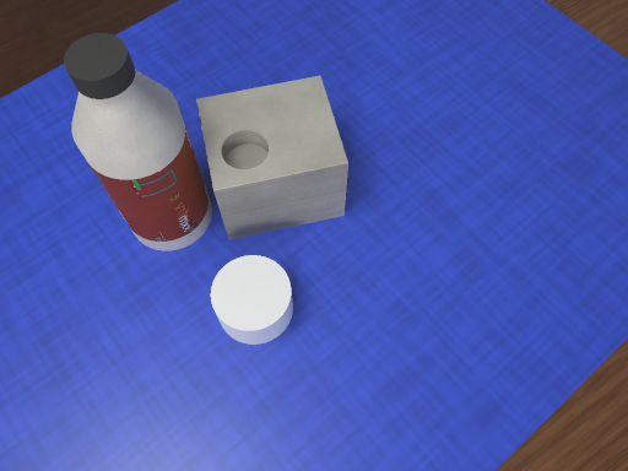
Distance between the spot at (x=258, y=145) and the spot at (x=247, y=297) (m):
0.099 m
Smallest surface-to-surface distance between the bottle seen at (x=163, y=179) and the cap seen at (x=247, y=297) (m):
0.041 m
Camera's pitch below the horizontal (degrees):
64 degrees
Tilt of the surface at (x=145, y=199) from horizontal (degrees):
90 degrees
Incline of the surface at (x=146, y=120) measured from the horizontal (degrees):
62 degrees
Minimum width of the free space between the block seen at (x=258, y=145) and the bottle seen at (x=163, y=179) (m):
0.007 m
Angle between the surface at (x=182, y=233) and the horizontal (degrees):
90 degrees
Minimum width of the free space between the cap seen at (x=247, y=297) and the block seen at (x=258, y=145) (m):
0.028 m
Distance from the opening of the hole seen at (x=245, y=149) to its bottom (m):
0.015 m
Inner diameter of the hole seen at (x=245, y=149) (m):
0.029 m
